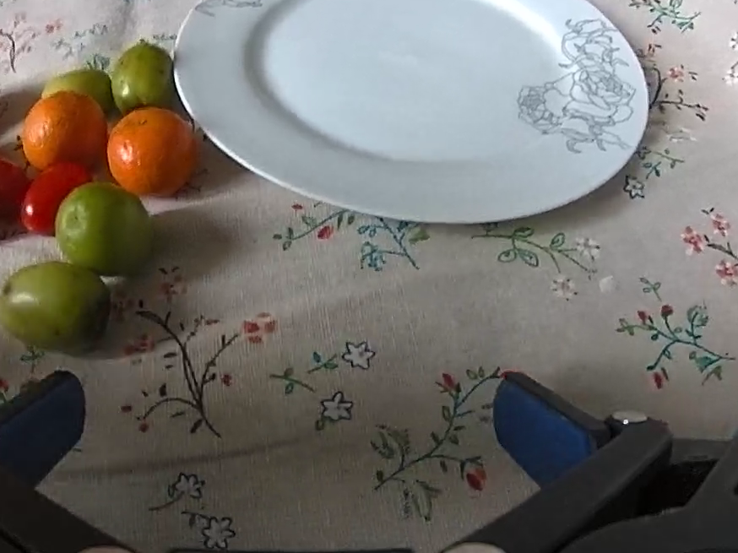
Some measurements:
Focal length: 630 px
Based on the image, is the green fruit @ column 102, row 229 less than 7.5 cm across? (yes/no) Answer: yes
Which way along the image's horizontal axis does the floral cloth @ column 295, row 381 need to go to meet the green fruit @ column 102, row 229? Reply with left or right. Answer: left
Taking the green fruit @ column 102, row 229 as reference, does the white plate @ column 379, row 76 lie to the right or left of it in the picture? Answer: right
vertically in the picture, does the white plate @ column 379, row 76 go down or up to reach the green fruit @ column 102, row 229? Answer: down
